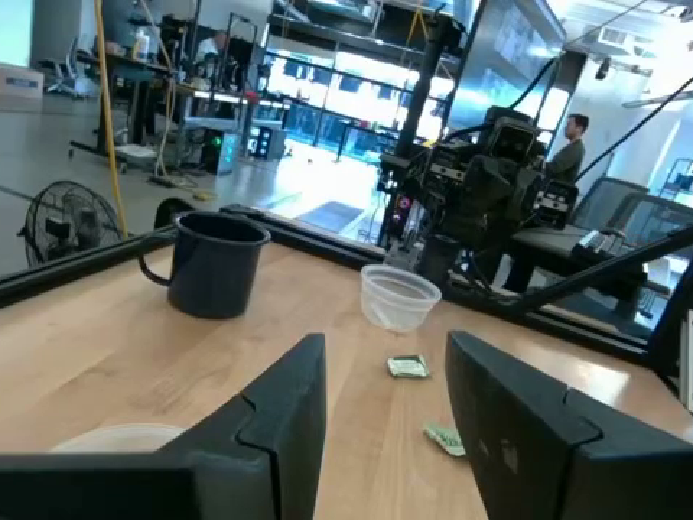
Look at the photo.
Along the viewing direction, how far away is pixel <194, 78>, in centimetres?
around 424.7 centimetres
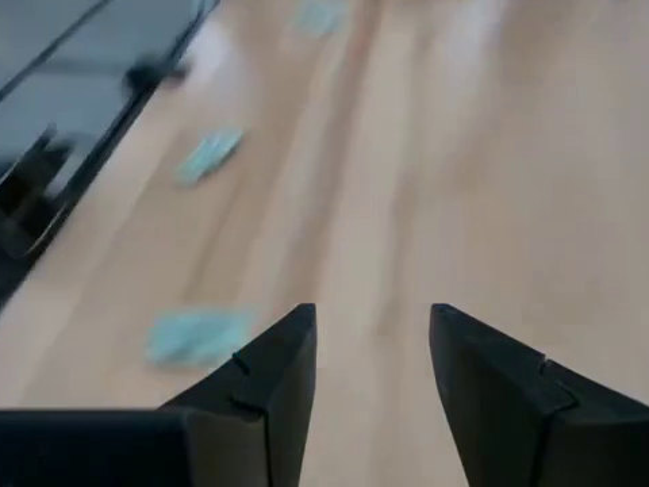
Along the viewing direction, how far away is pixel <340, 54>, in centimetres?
around 40.4 centimetres
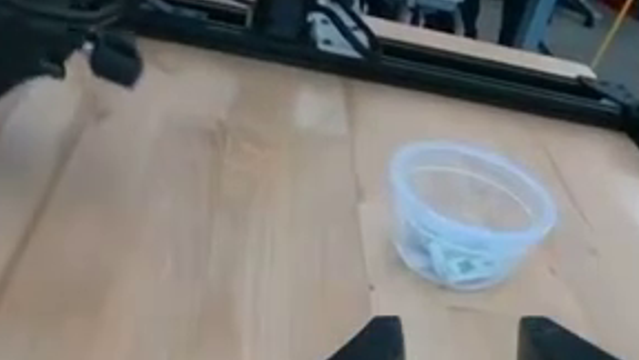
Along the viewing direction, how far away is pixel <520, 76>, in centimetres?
around 74.1 centimetres
